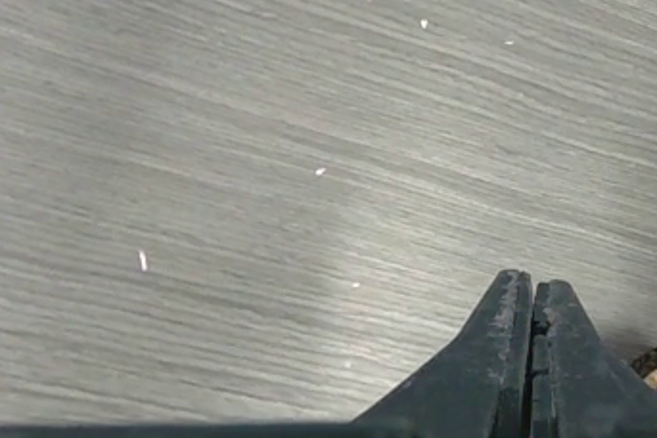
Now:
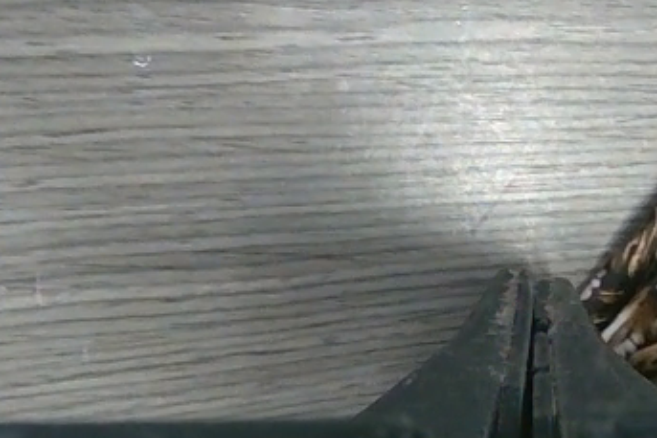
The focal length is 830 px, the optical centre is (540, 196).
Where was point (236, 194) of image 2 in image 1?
[642, 213]
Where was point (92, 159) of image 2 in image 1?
[607, 187]
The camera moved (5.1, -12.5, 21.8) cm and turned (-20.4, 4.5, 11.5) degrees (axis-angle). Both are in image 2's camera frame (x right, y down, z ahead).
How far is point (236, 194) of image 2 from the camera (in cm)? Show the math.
Same point in image 1: (642, 213)
Lens distortion: small
Without the rotation = (642, 213) rotated by (20.4, -4.5, -11.5) degrees = (551, -106)
Shift in x = 551 − 236 = 315 px
Pixels from centre = 551 − 540 = 11 px
Depth = (focal length × move right − pixels from centre × move ahead) / shift = (830 × 5.1 − 11 × 21.8) / 315 = (4233 − 239.8) / 315 = 3993.2 / 315 = 12.7 cm
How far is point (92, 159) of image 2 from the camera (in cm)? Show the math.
Same point in image 1: (607, 187)
Lens distortion: small
Without the rotation = (607, 187) rotated by (20.4, -4.5, -11.5) degrees = (509, -128)
Shift in x = 509 − 92 = 417 px
Pixels from centre = 509 − 540 = -31 px
Depth = (focal length × move right − pixels from centre × move ahead) / shift = (830 × 5.1 − (-31) × 21.8) / 417 = (4233 − (-675.8)) / 417 = 4908.8 / 417 = 11.8 cm
